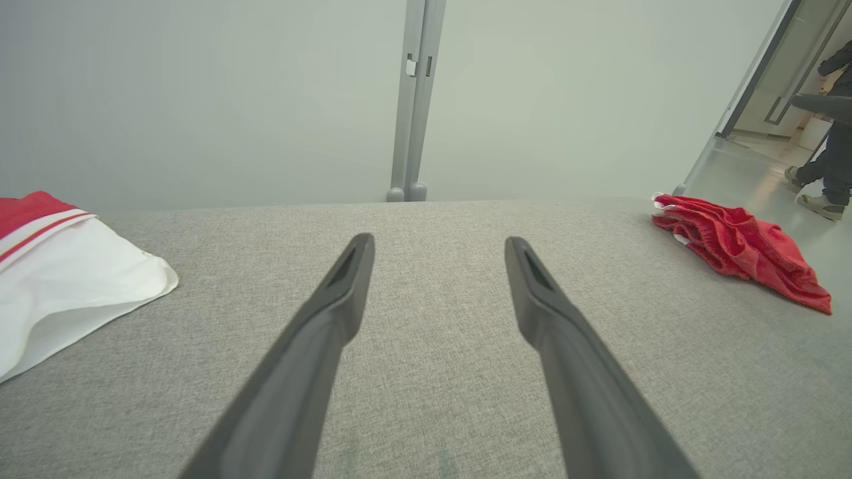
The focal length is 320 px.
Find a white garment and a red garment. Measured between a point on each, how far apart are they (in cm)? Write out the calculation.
White garment: at (67, 287), depth ≈ 18.5 cm
Red garment: at (738, 249), depth ≈ 31.5 cm
Difference across the image ≈ 53.5 cm
Depth difference = 31.5 - 18.5 = 13.0 cm
Total distance = sqrt(difference across the image^2 + depth difference^2) = sqrt(53.5^2 + 13.0^2) = 55.1 cm
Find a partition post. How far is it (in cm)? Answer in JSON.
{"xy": [413, 100], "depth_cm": 61.2}
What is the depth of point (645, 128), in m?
0.841
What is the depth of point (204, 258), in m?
0.244
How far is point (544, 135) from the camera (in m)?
0.754
